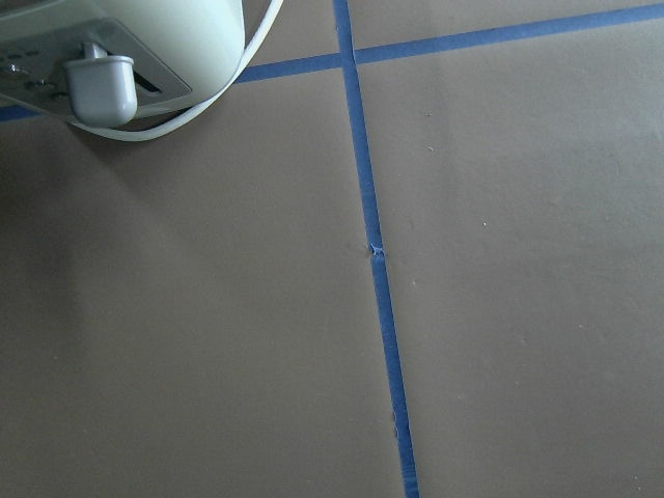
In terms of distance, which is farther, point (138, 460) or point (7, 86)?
point (138, 460)

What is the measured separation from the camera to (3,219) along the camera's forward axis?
341 millimetres

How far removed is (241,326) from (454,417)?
165mm

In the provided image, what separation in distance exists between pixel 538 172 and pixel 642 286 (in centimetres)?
10.9

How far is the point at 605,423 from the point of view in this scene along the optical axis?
341mm

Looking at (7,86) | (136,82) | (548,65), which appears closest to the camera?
(7,86)

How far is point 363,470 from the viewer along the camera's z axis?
345mm

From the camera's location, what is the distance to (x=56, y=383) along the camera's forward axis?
346 millimetres

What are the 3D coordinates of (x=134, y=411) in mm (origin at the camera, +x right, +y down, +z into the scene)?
(-142, 114, 346)

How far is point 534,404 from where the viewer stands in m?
0.34

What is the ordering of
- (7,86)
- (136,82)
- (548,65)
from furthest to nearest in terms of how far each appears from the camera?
(548,65) > (136,82) > (7,86)

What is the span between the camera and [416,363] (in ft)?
1.12

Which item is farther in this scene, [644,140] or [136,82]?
[644,140]

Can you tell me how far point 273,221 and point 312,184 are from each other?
0.125 feet

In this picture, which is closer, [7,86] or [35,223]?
[7,86]

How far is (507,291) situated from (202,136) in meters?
0.24

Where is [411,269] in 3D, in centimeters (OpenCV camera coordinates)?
(5.5, 1.2, 33.9)

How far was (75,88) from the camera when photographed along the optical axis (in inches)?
7.92

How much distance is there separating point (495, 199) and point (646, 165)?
0.11 metres

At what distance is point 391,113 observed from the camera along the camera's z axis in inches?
13.15

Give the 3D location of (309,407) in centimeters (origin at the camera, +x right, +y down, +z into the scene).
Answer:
(-1.6, 11.1, 34.4)

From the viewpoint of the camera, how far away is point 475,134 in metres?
0.33

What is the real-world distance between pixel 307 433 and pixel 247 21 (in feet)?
0.96
